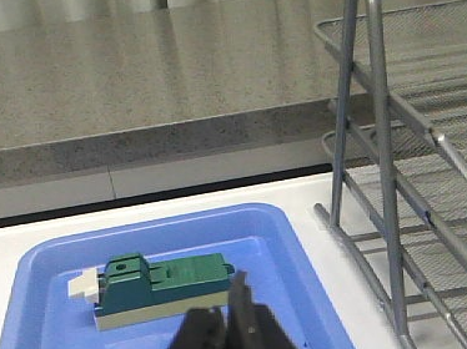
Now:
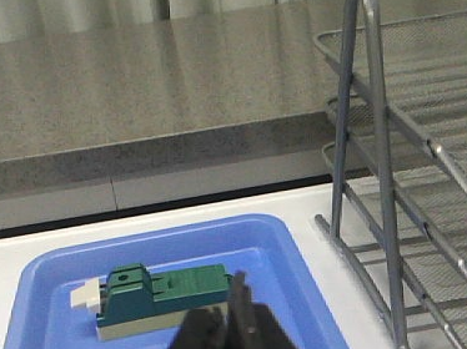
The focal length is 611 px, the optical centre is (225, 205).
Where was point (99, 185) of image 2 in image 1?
[97, 174]
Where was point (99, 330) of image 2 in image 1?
[97, 320]
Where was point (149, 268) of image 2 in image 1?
[147, 257]
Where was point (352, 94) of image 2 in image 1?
[353, 82]
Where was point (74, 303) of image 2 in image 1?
[72, 293]
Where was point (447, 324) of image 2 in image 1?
[449, 313]
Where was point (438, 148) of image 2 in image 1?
[440, 137]
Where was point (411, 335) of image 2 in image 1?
[412, 324]
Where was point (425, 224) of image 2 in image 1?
[426, 213]
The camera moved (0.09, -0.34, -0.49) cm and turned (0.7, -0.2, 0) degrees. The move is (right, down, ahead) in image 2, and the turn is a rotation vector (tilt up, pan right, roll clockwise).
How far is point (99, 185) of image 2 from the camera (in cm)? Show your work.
Match in image 1: (97, 174)
Lens distortion: small
Without the rotation = (97, 174) rotated by (-0.7, 0.2, 0) degrees = (99, 181)
Shift in y = 181 - 185 = -4 px, too small to triangulate
Estimated depth ≈ 70.0 cm
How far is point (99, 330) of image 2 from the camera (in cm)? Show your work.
Match in image 1: (97, 320)
Lens distortion: small
Without the rotation = (97, 320) rotated by (-0.7, 0.2, 0) degrees = (99, 328)
Shift in y = 328 - 330 = -2 px, too small to triangulate
Estimated depth ≈ 52.2 cm
